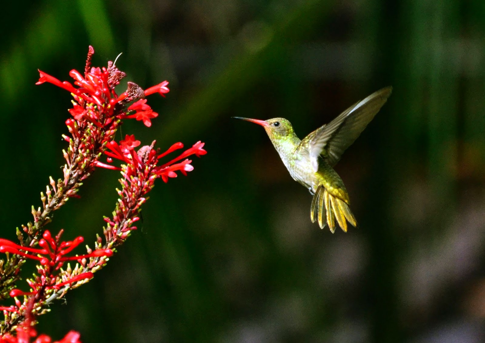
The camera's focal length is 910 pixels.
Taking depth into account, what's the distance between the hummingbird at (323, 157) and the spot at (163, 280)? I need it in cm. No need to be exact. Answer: 14 cm
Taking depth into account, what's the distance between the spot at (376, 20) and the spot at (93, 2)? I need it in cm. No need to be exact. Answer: 17 cm
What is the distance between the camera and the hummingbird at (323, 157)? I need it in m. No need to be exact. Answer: 0.55 m
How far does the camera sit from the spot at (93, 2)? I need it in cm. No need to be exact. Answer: 52 cm
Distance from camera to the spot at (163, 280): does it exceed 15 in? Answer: yes
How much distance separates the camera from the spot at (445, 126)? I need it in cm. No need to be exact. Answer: 56 cm
